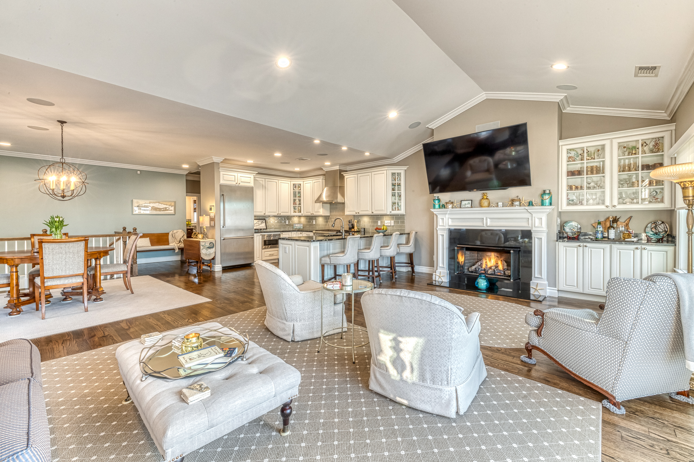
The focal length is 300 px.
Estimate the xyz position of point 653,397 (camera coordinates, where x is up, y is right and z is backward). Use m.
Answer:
(-1.18, 2.17, -2.14)

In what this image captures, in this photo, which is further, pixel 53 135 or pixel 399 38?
pixel 53 135

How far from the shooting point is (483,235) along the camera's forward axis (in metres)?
5.36

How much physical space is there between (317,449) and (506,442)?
105cm

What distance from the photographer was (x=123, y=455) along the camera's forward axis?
1608 mm

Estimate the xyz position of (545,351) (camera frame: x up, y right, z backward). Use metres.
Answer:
(-1.01, 1.65, -2.52)

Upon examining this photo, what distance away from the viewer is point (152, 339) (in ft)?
6.77

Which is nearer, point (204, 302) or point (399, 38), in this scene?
point (399, 38)

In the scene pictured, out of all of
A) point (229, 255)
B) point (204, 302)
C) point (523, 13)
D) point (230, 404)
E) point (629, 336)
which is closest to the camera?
point (230, 404)

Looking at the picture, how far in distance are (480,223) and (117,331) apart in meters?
5.50

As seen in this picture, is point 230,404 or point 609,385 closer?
point 230,404

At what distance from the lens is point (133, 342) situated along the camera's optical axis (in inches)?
81.9

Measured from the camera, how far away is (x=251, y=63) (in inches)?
136

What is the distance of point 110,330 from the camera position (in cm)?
349

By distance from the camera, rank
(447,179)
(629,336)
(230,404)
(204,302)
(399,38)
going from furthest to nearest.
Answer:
1. (447,179)
2. (204,302)
3. (399,38)
4. (629,336)
5. (230,404)

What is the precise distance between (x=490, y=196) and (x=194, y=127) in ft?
16.8

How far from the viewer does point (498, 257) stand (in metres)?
5.37

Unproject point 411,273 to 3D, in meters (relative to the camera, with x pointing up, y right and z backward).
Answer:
(-0.98, 1.47, -6.88)

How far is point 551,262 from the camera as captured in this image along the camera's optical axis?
4.82 m

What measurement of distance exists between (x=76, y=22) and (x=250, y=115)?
2.07 metres

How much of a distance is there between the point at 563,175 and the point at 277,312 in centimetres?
484

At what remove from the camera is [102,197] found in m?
7.89

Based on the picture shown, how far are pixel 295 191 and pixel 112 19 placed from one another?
7.04 meters
